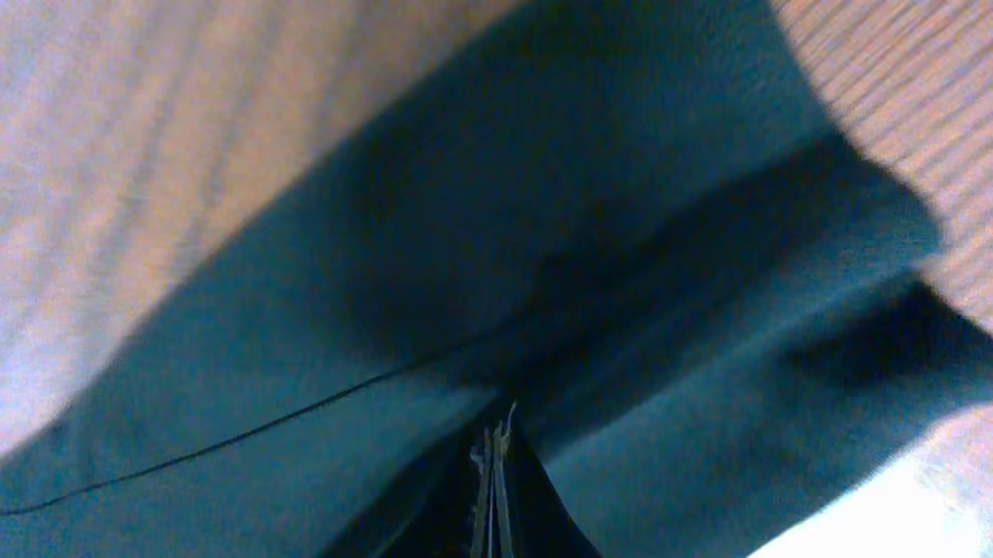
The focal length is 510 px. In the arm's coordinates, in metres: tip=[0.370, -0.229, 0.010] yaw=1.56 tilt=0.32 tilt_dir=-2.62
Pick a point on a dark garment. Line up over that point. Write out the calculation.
Dark garment: at (605, 241)
Where the gripper would land: (508, 409)
Offset right in the image ≈ 0.021 m
Offset up in the image ≈ 0.040 m
Image right, in the arm's axes = (cos(yaw), sin(yaw)) = (cos(1.56), sin(1.56)) = (0.011, 1.000)
Image up, in the arm's axes = (-sin(yaw), cos(yaw)) = (-1.000, 0.011)
Move = offset right × image right + offset up × image up = 0.021 × (0.011, 1.000) + 0.040 × (-1.000, 0.011) = (-0.040, 0.021) m
Goal = tip + move = (0.370, -0.229) + (-0.040, 0.021) = (0.330, -0.208) m
Length of the move = √((-0.040)² + 0.021²) = 0.045 m
Lined up before moving (within 0.02 m)? 0.045 ≥ 0.02, so no
